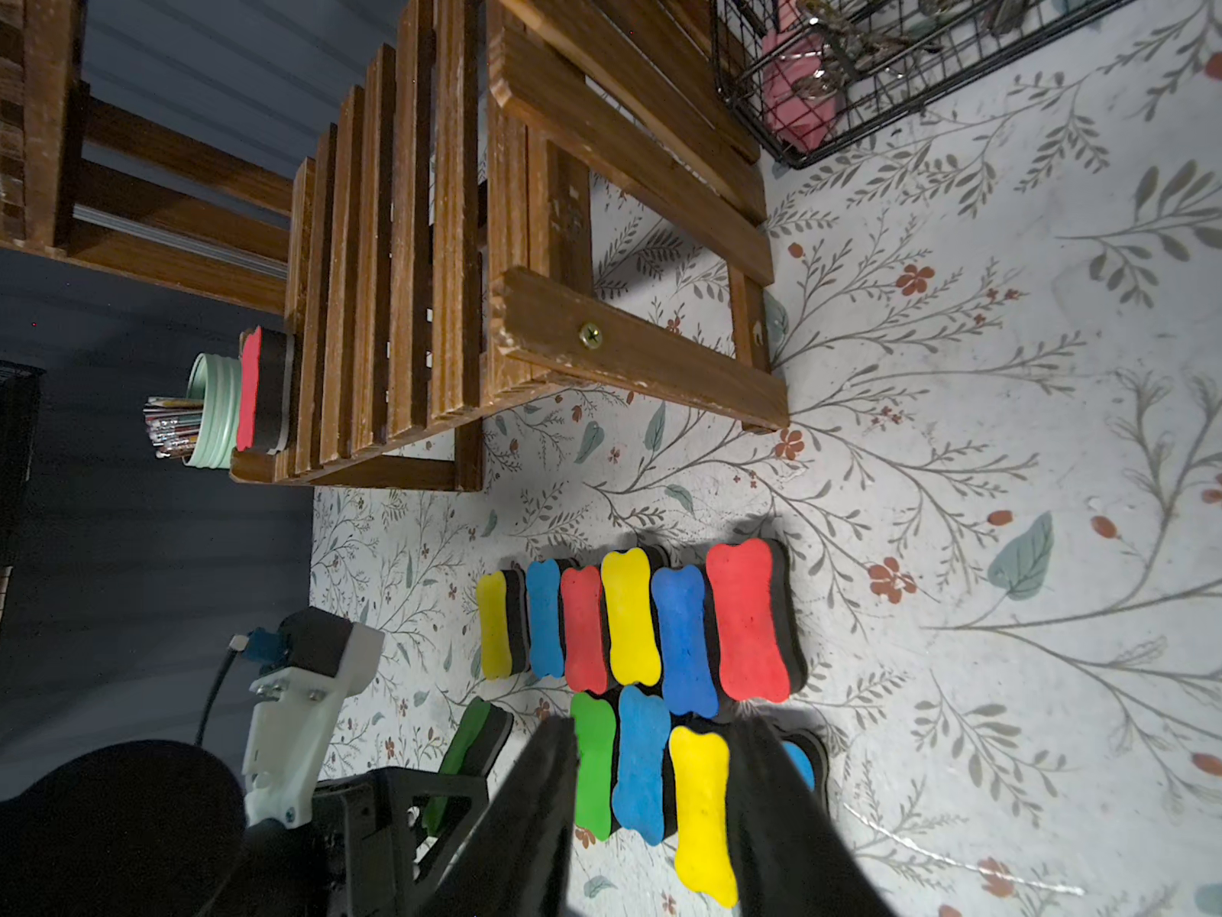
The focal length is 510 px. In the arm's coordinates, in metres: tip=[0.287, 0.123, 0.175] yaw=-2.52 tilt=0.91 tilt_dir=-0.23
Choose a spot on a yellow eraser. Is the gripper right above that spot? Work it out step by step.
Yellow eraser: at (626, 568)
Spot straight below the gripper: (913, 632)
Gap right in the picture ≈ -0.151 m
Gap up in the picture ≈ 0.022 m
Picture right, in the arm's axes = (cos(yaw), sin(yaw)) = (cos(-2.52), sin(-2.52)) = (-0.813, -0.582)
Picture up, in the arm's axes = (-sin(yaw), cos(yaw)) = (0.582, -0.813)
Move = gap right × picture right + gap up × picture up = -0.151 × (-0.813, -0.582) + 0.022 × (0.582, -0.813) = (0.136, 0.070) m
New position = tip + move = (0.287, 0.123) + (0.136, 0.070) = (0.423, 0.193) m
Distance to move = √(0.136² + 0.070²) = 0.153 m
Lined up (within 0.02 m)? 0.153 ≥ 0.02, so no
